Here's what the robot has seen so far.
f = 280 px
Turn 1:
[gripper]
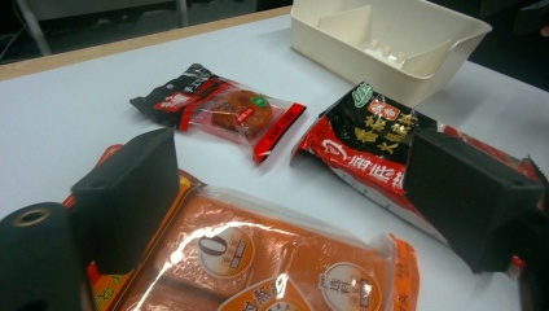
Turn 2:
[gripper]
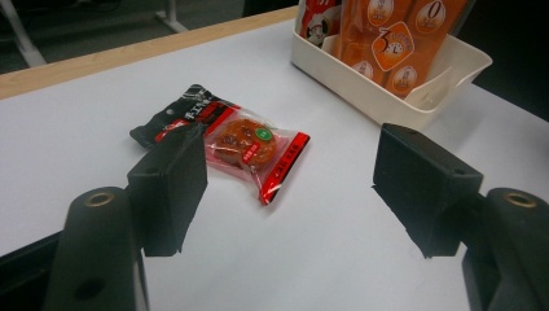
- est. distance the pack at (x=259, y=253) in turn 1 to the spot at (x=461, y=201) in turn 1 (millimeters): 132
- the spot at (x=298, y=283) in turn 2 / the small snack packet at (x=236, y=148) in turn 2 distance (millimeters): 130
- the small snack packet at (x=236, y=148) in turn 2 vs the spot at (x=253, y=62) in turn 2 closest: small snack packet at (x=236, y=148) in turn 2
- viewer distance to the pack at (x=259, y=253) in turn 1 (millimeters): 182
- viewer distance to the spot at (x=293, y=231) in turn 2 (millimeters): 247
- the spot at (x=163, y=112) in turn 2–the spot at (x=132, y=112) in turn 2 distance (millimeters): 35
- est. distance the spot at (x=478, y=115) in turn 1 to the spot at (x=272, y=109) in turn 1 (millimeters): 283
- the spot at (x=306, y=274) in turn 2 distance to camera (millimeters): 224
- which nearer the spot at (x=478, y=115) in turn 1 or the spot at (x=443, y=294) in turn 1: spot at (x=443, y=294) in turn 1
